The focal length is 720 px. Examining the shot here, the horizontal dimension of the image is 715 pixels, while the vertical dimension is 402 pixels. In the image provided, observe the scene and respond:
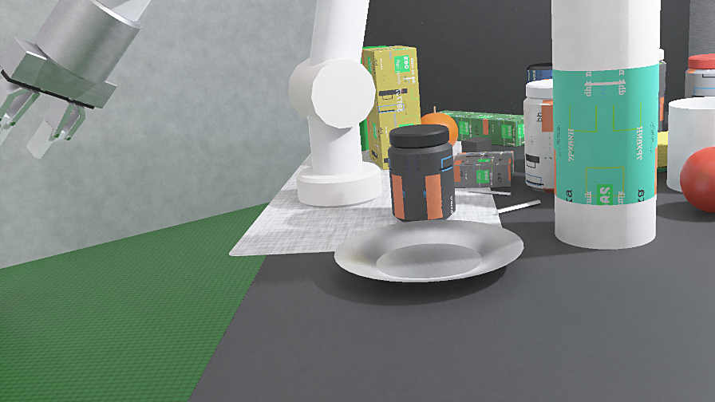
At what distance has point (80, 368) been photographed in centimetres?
259.4

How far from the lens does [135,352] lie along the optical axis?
8.805 feet

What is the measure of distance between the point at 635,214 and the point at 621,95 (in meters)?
0.106

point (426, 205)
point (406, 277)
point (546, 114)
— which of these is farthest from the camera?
point (546, 114)

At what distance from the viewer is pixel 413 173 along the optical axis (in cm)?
73.2

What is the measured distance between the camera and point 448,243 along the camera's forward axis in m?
0.670

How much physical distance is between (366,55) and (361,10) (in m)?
0.204

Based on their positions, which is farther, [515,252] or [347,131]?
[347,131]

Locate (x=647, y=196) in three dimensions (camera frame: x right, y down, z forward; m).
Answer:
(0.251, -0.004, 0.627)

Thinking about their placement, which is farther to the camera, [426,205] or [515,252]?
[426,205]

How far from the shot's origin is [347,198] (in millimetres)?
834

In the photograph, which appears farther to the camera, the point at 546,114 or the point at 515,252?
the point at 546,114

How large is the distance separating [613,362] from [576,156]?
0.760 feet

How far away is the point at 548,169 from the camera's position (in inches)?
32.03

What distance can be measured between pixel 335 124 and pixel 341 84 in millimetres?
44

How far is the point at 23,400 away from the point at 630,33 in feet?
7.814

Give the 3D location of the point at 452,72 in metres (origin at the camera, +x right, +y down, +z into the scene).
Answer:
(0.193, -0.261, 1.469)

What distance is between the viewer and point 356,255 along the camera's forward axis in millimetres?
637

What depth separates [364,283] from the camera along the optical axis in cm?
60.3

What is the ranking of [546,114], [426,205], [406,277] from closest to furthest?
1. [406,277]
2. [426,205]
3. [546,114]

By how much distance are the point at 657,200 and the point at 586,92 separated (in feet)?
0.718

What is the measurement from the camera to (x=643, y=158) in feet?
2.018

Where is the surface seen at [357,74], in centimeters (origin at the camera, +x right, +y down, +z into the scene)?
(0.0, -14.3, 81.7)
